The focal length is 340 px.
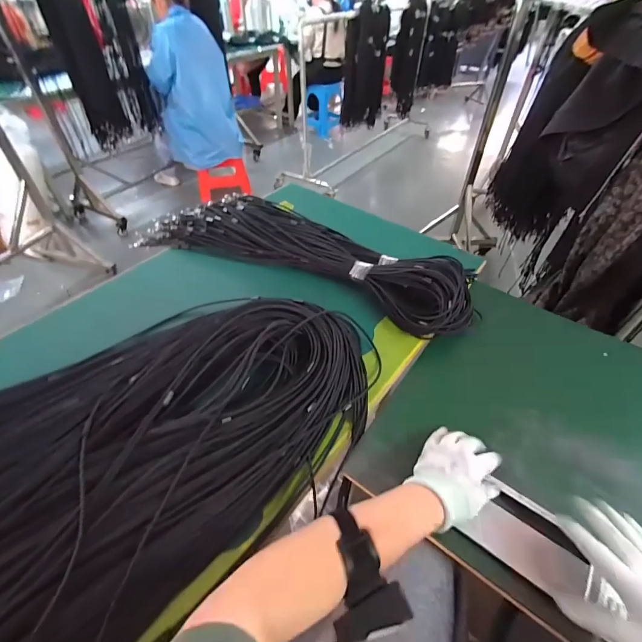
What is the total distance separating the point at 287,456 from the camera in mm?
437

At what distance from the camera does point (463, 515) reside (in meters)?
0.377

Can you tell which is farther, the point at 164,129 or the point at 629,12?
the point at 164,129

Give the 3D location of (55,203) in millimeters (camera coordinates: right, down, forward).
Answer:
(-1612, -715, 2090)

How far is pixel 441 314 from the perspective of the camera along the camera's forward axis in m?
0.584

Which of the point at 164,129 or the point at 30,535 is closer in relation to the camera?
the point at 30,535

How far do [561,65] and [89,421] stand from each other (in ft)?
6.136

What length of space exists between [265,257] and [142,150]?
2078 mm

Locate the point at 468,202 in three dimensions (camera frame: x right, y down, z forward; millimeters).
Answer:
(743, -594, 1728)

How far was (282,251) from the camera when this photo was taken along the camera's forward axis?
0.742 metres

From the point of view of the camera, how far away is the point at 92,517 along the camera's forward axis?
376mm

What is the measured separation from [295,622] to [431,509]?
0.568ft

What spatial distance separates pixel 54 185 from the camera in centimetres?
201.4

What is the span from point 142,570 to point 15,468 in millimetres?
196

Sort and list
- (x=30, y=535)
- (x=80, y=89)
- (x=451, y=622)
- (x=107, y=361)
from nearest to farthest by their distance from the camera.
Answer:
1. (x=30, y=535)
2. (x=451, y=622)
3. (x=107, y=361)
4. (x=80, y=89)

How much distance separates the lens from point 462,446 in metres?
0.448

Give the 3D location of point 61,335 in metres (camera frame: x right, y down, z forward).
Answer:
(-0.497, 0.027, 0.658)

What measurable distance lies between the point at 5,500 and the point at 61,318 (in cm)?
37.4

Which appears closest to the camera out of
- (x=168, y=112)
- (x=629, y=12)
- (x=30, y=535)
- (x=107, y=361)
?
(x=30, y=535)

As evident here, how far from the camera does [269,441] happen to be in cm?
45.2

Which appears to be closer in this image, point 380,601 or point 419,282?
point 380,601

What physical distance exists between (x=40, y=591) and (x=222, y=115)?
2.394 metres

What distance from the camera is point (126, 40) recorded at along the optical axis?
1.865m
